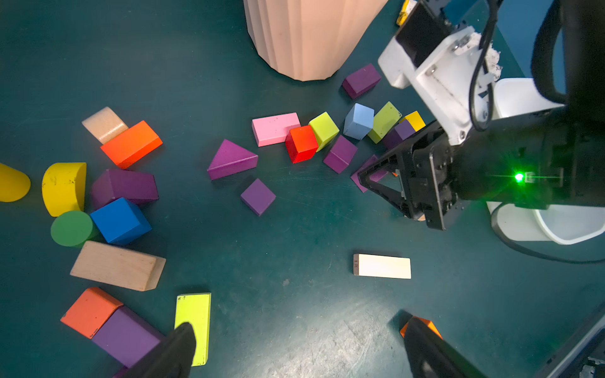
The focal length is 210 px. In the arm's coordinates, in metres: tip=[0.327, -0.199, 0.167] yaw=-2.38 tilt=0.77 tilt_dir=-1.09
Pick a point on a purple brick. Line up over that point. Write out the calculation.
Purple brick: at (127, 337)
Where the gripper would land: (263, 290)
Offset right in the picture: about -0.122 m
Offset up in the picture: about -0.032 m
Picture right, in the arm's axes = (cos(yaw), sin(yaw)) = (cos(-2.38), sin(-2.38)) = (-0.724, -0.690)
Picture up, in the arm's axes = (-sin(yaw), cos(yaw)) = (0.690, -0.724)
Move = offset right * picture right + offset up * picture up = -0.122 * (-0.724, -0.690) + (-0.032) * (0.690, -0.724) = (0.066, 0.107) m
Goal = tip + move = (0.327, -0.199) + (0.066, 0.107) = (0.393, -0.092) m
Distance to move = sqrt(0.066^2 + 0.107^2) = 0.126 m
Already lined up (within 0.02 m)? 0.126 >= 0.02, so no
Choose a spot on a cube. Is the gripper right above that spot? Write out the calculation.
Cube: at (120, 221)
Where the gripper would land: (263, 290)
Offset right in the picture: about -0.134 m
Offset up in the picture: about 0.063 m
Picture right, in the arm's axes = (cos(yaw), sin(yaw)) = (cos(-2.38), sin(-2.38)) = (-0.724, -0.690)
Picture up, in the arm's axes = (-sin(yaw), cos(yaw)) = (0.690, -0.724)
Move = offset right * picture right + offset up * picture up = -0.134 * (-0.724, -0.690) + 0.063 * (0.690, -0.724) = (0.140, 0.047) m
Goal = tip + move = (0.327, -0.199) + (0.140, 0.047) = (0.467, -0.152) m
Distance to move = sqrt(0.140^2 + 0.047^2) = 0.148 m
Lined up (within 0.02 m)? 0.148 >= 0.02, so no
